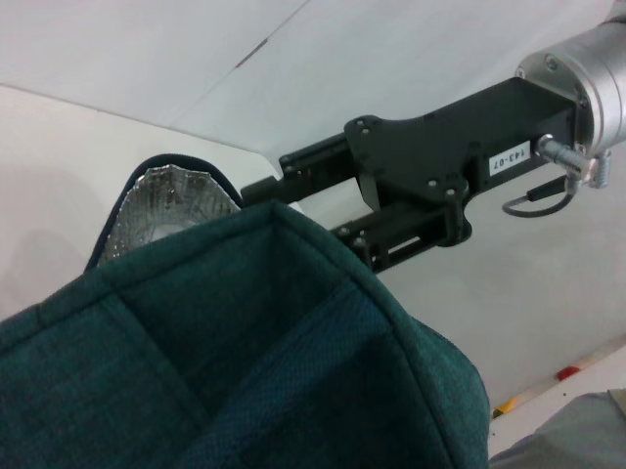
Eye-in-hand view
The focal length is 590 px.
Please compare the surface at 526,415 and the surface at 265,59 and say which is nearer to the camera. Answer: surface at 265,59
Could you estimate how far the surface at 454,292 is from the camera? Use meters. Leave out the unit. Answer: 1.55
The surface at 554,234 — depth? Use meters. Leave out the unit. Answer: 1.48
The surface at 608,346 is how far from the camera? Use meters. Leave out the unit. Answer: 1.47
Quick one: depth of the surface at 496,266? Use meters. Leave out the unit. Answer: 1.52
